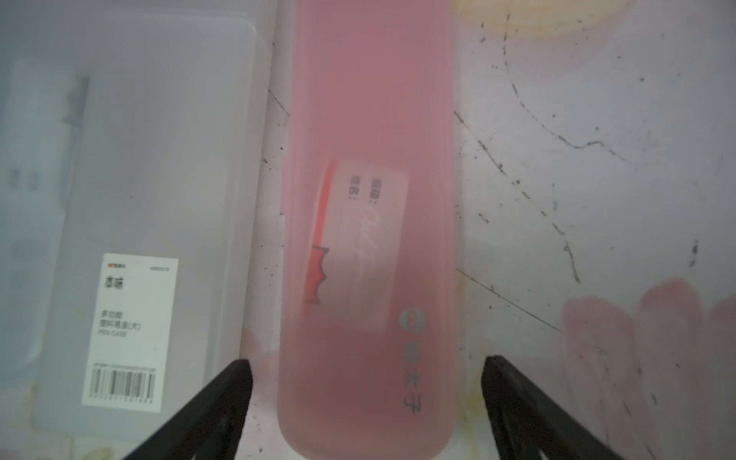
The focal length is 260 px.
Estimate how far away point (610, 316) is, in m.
0.124
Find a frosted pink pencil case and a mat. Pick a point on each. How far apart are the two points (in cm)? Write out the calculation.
Frosted pink pencil case: pixel (367, 238), depth ≈ 11.4 cm
Mat: pixel (598, 199), depth ≈ 13.0 cm
Gap in the image plane ≈ 11.8 cm
Depth gap = 13.0 - 11.4 = 1.6 cm
Straight-line distance = √(gap in the image plane² + depth gap²) = √(11.8² + 1.6²) = 11.9 cm
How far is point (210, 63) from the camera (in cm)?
12.2
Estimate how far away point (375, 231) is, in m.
0.115
